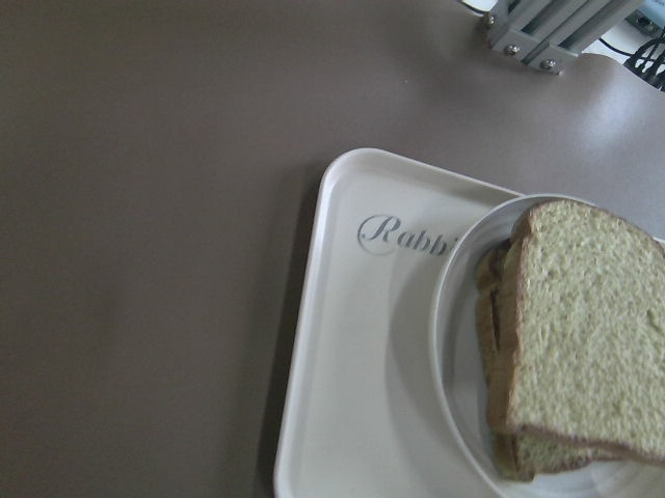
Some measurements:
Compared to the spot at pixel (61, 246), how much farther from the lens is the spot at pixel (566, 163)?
5.1 inches
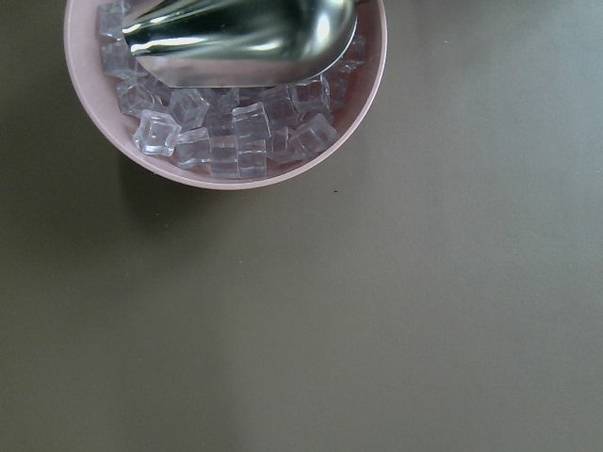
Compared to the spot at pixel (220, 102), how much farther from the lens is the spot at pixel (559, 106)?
3.2 inches
